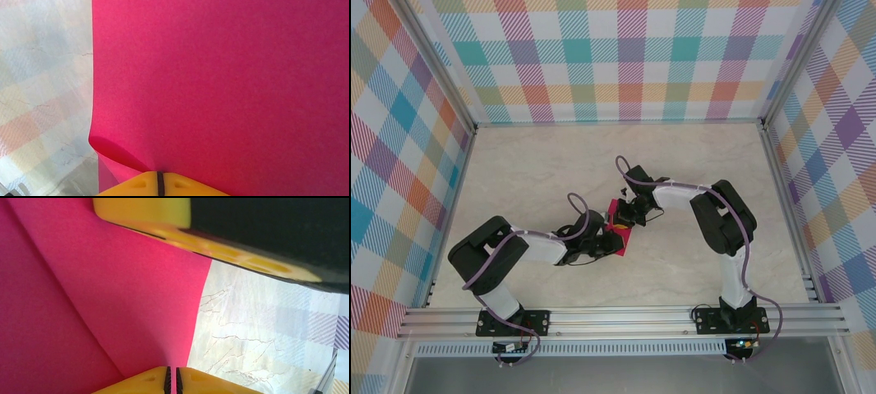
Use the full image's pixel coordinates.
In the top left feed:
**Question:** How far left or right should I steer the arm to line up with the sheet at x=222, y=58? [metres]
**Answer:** right 0.013 metres

